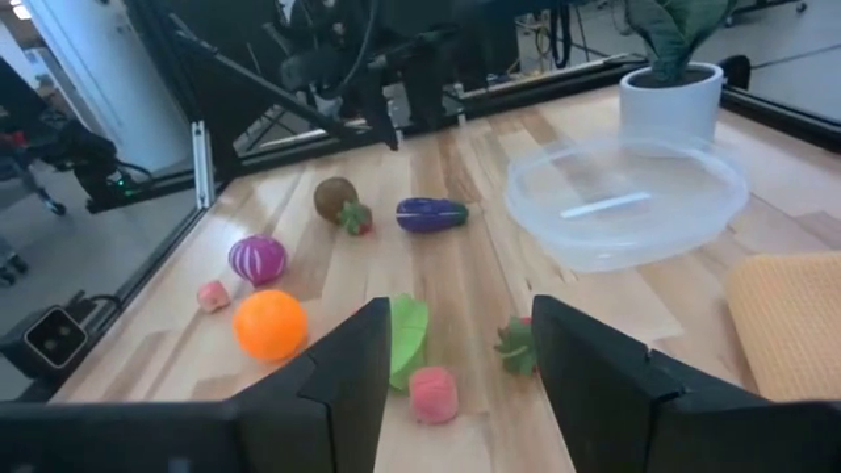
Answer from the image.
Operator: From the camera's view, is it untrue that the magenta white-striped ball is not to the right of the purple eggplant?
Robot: No
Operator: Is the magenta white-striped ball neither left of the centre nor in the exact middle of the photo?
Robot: No
